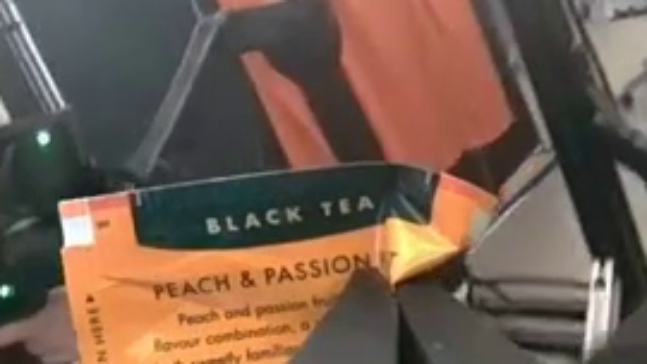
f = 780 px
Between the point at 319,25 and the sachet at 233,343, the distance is 64.9 cm.
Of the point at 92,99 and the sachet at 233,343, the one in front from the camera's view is the sachet at 233,343.
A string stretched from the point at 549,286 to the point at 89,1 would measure 185.3 cm.
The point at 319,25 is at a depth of 73.9 cm.
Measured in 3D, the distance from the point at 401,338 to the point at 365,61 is 300.3 cm.
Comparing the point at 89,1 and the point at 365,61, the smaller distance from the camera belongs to the point at 89,1.
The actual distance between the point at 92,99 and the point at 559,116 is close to 185.3 cm.
